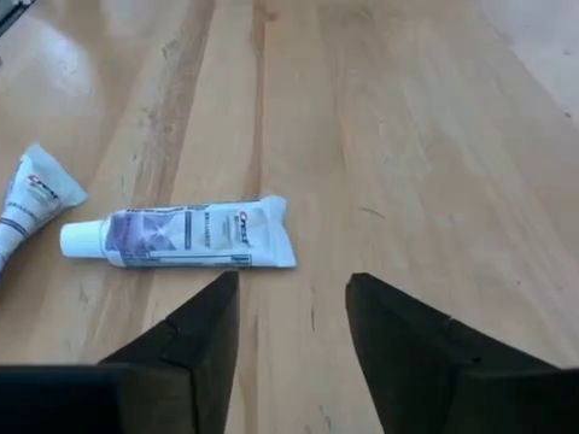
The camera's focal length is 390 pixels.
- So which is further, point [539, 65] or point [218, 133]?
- Comparing point [218, 133] and point [539, 65], the more distant object is point [539, 65].
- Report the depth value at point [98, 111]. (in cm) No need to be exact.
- Point [98, 111] has a depth from the camera of 25 cm.
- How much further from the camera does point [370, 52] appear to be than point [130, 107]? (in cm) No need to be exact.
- Compared with point [130, 107], point [370, 52] is farther from the lens by 5 cm.
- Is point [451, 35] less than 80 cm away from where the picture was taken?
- Yep
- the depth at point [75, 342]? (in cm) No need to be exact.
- Judging by eye, point [75, 342] is 15 cm from the camera.
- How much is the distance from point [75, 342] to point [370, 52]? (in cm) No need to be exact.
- Measured in 3D, the distance from point [75, 342] to point [370, 52] is 27 cm.
